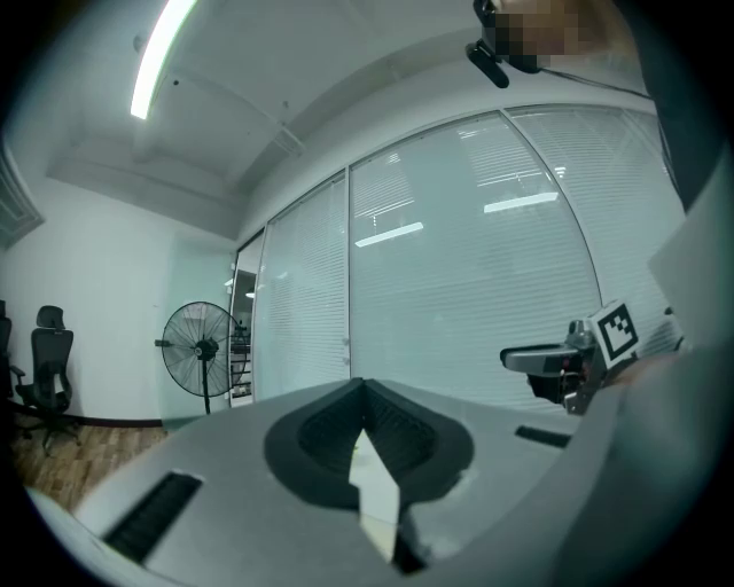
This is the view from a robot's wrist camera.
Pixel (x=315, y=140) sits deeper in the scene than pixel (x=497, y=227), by 93 cm.
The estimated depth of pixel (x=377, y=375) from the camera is 74 cm.
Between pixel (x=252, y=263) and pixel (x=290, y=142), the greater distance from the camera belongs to pixel (x=252, y=263).
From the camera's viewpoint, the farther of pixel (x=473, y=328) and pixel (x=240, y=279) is pixel (x=240, y=279).
